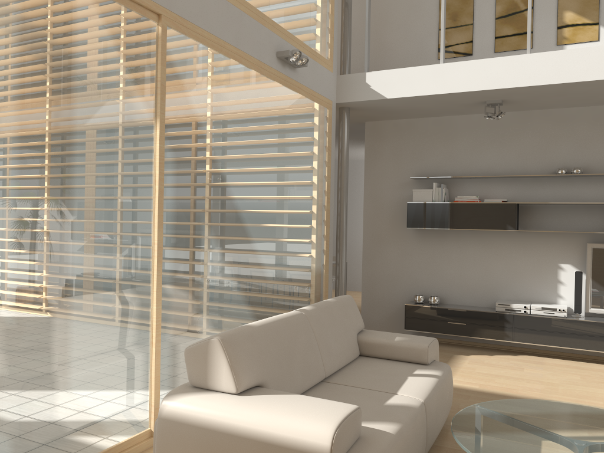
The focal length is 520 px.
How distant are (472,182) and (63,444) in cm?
499

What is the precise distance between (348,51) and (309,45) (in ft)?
3.04

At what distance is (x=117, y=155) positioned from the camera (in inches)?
116

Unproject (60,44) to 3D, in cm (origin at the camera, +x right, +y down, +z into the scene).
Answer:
(-120, -90, 259)

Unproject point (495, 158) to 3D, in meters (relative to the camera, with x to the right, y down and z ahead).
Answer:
(2.22, -0.78, 6.00)

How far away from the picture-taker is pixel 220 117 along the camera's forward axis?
378cm

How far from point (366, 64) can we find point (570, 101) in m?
2.14

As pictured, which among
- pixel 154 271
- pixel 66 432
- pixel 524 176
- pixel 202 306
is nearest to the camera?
pixel 66 432

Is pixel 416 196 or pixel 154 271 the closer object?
pixel 154 271

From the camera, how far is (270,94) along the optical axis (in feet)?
14.5

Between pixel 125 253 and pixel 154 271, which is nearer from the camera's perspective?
pixel 125 253

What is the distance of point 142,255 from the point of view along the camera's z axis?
314 centimetres

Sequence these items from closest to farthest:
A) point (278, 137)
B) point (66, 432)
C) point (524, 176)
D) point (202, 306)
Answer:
point (66, 432) → point (202, 306) → point (278, 137) → point (524, 176)

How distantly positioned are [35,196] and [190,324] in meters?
1.41

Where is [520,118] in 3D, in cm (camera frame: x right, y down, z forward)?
(246, -122, 589)

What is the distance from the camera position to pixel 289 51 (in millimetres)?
4441

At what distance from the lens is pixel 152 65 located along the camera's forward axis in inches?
125

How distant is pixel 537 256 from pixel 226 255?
3712 millimetres

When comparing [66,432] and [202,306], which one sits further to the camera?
[202,306]

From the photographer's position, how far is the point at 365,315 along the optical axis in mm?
6692

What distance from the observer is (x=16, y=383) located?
2.42 metres

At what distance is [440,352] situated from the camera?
5746 mm

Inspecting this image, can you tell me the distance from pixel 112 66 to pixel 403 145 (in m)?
4.26
